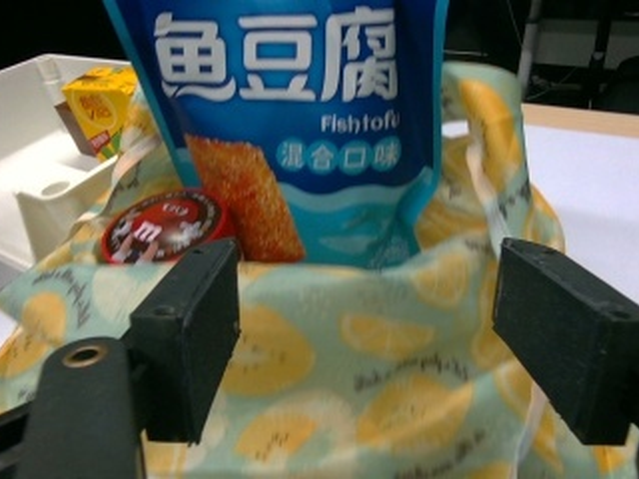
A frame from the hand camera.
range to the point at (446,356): 16.1 cm
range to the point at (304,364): 15.8 cm
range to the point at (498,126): 16.2 cm
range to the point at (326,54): 18.5 cm
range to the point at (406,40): 17.3 cm
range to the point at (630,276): 25.7 cm
